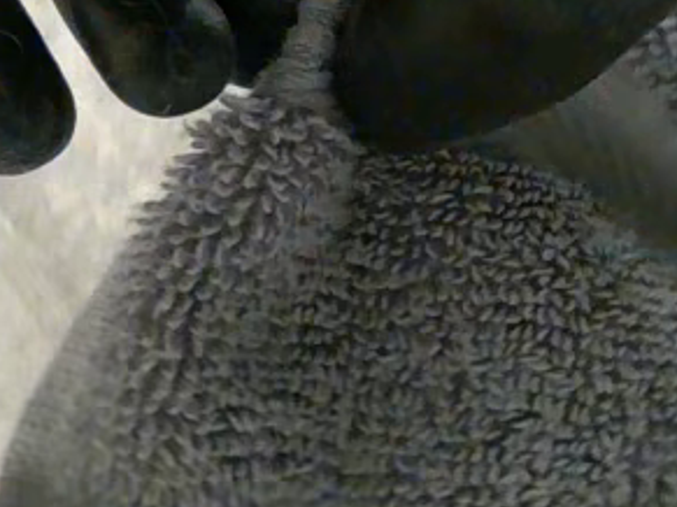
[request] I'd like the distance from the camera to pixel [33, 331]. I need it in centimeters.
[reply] 60.8 centimeters
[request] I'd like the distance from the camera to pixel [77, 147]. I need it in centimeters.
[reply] 65.5 centimeters
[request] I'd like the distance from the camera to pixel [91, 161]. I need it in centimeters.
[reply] 65.7 centimeters
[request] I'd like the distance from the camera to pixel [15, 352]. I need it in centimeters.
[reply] 60.0 centimeters
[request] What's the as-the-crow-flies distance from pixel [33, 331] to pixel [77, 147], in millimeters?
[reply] 138 millimeters
